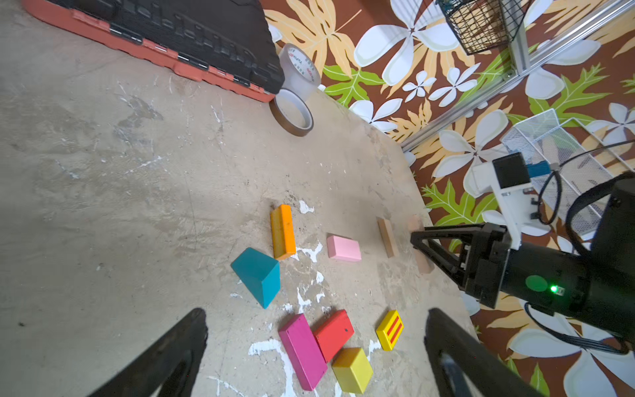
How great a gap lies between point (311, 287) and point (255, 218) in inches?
4.34

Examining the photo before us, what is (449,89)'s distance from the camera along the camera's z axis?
70.1 cm

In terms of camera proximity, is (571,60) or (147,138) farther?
(571,60)

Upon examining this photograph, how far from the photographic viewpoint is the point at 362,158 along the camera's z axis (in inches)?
22.10

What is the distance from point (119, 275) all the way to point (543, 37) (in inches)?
38.90

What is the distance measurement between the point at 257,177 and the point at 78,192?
169 millimetres

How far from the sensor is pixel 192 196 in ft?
0.77

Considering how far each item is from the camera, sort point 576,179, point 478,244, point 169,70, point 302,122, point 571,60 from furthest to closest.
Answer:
point 571,60 > point 576,179 > point 302,122 > point 169,70 > point 478,244

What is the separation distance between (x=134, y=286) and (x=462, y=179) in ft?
2.82

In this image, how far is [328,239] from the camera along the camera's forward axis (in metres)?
0.34

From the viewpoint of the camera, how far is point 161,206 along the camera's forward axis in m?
0.21

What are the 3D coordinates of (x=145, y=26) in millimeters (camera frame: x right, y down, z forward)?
(-175, -162, 228)

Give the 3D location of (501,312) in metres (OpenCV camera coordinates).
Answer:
(0.517, 0.302, 0.619)

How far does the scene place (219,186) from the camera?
0.26 m

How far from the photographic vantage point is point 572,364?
51.0cm

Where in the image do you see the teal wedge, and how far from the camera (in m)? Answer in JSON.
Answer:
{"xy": [257, 274], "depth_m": 0.223}

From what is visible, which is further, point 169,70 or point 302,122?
point 302,122

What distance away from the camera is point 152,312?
6.93 inches
